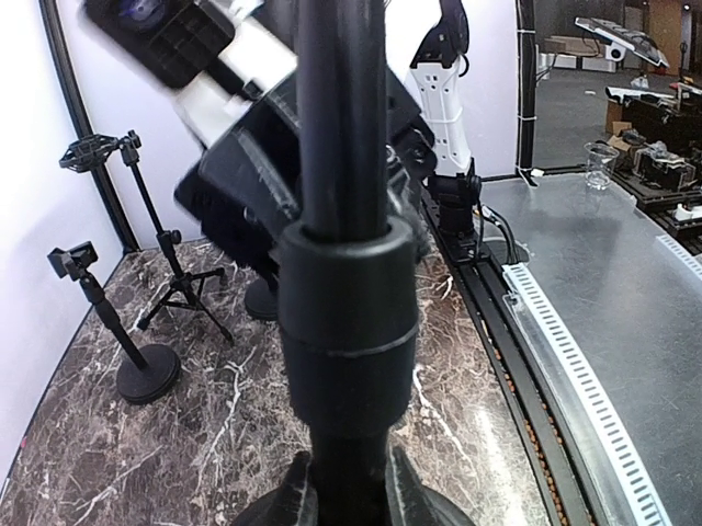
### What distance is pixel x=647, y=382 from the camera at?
Roughly 350 mm.

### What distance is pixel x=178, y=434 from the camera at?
Roughly 412 mm.

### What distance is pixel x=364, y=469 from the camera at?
Roughly 67 mm.

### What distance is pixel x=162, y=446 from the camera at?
Roughly 399 mm.

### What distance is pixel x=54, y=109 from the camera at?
Roughly 607 mm.

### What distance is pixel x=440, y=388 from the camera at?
Roughly 424 mm.

